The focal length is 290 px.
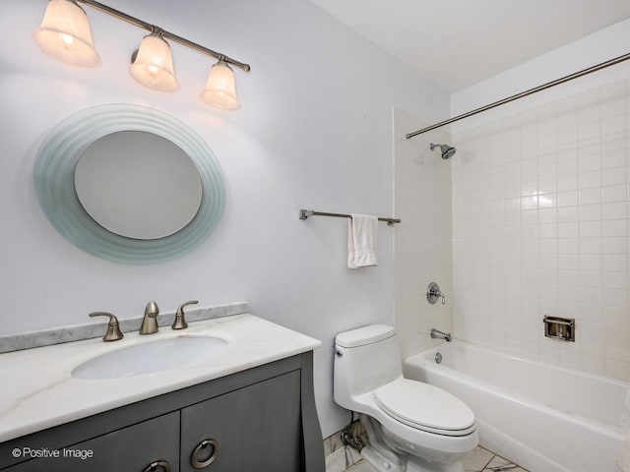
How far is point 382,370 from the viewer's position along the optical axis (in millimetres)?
1577

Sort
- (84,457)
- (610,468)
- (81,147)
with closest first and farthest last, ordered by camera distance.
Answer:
(84,457)
(81,147)
(610,468)

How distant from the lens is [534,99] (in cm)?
205

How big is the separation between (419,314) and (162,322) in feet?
5.69

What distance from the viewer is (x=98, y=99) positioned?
97 centimetres

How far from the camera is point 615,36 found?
1.73 metres

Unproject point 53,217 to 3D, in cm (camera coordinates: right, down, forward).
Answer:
(-81, -6, 89)

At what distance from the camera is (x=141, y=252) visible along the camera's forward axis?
1.04 meters

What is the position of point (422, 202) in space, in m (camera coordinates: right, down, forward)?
(0.83, -0.26, 2.20)

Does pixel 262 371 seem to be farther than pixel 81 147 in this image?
No

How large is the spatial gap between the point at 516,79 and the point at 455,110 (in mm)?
458

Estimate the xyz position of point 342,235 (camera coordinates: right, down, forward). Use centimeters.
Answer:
(16, 0, 166)

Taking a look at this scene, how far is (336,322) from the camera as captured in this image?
1624 mm

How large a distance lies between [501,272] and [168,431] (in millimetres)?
2338

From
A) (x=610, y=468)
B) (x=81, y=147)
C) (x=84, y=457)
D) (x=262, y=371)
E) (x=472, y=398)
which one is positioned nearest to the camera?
(x=84, y=457)

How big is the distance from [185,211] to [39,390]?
0.67m

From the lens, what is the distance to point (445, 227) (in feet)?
7.89

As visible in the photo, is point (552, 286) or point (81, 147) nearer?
point (81, 147)

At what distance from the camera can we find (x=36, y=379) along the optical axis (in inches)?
25.3

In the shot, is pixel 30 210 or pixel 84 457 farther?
pixel 30 210

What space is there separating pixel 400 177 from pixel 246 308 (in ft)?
4.58

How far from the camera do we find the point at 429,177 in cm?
228

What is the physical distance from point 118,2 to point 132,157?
537 millimetres
